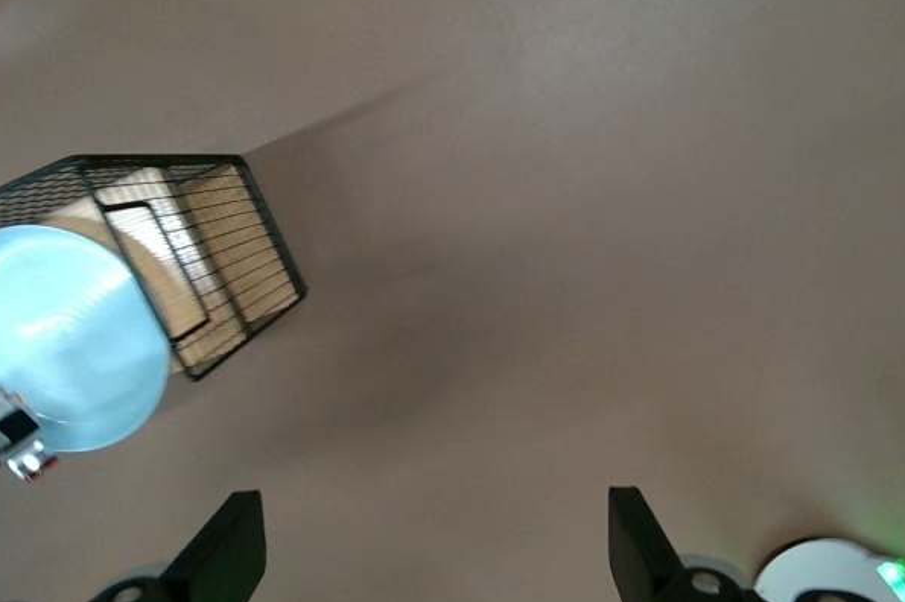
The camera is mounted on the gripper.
> Check whether the camera can see a plate.
yep
